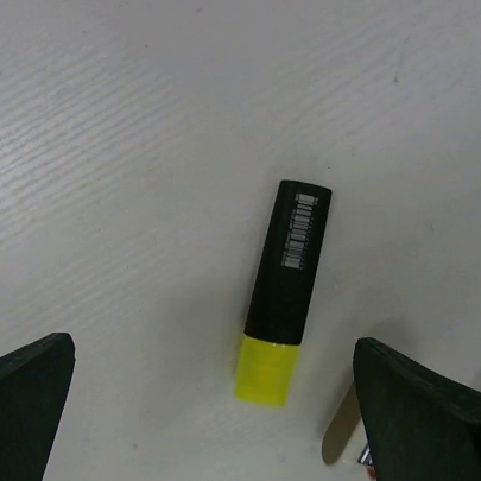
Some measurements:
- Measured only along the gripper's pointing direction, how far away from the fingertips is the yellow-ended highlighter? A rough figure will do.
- Still 2 inches.
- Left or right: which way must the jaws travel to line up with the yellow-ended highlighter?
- Right!
